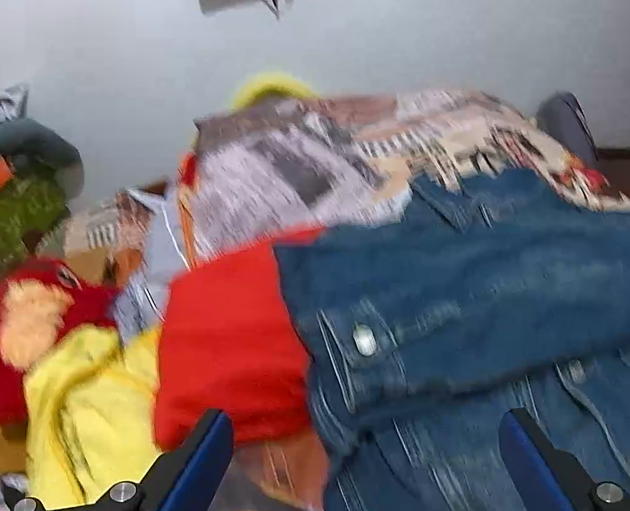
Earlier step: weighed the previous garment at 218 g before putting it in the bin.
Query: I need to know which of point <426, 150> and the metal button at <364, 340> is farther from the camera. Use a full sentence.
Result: Looking at point <426, 150> and the metal button at <364, 340>, the one further back is point <426, 150>.
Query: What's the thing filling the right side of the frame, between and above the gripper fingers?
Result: It's a blue denim garment, folded over on itself.
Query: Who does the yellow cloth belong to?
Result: Can't tell from the photo.
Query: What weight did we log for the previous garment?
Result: 218 g.
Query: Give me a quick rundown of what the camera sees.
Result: A pile of colourful clothes and fabrics, including denim, red and yellow pieces, against a plain pale wall, with two gripper fingers at the bottom edge.
